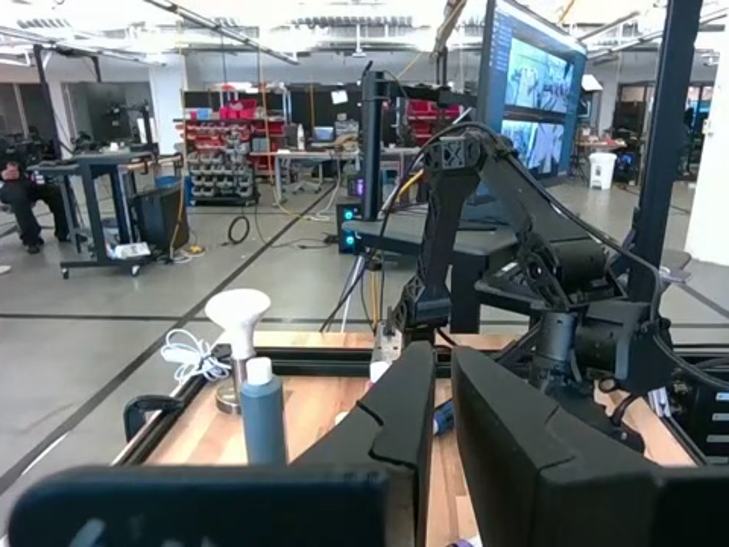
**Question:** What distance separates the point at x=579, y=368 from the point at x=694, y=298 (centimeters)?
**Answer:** 280.0

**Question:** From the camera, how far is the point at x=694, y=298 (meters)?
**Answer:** 2.664

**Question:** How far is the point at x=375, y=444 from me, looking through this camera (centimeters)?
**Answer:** 6.3

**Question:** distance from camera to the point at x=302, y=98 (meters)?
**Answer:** 4.263

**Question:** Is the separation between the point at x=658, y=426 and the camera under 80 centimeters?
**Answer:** yes

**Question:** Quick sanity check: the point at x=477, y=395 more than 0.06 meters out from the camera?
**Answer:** yes

